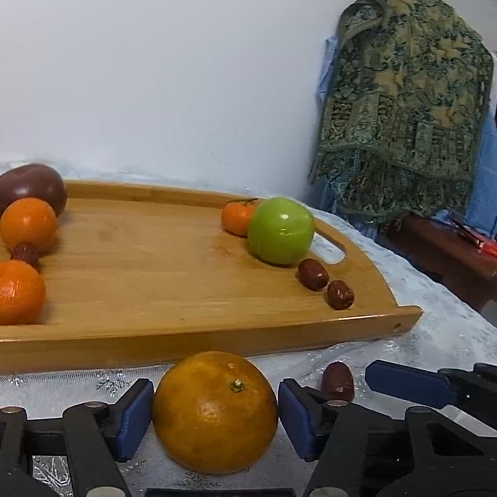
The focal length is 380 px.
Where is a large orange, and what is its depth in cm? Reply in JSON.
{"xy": [214, 404], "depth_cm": 12.5}
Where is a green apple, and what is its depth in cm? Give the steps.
Position in the image: (282, 226)
Endpoints: (271, 263), (290, 199)
Size in pixels = √((290 - 271)² + (263 - 199)²) = 67 px
Physical size ≈ 5.9 cm
Depth = focal length · physical size / size in pixels = 380 · 5.9 / 67 = 33.5 cm
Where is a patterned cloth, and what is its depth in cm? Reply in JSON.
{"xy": [406, 100], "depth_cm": 74.3}
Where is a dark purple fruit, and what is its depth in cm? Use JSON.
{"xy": [32, 180], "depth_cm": 26.5}
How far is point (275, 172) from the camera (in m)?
0.84
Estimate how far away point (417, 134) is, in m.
0.79
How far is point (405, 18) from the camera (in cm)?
63.6
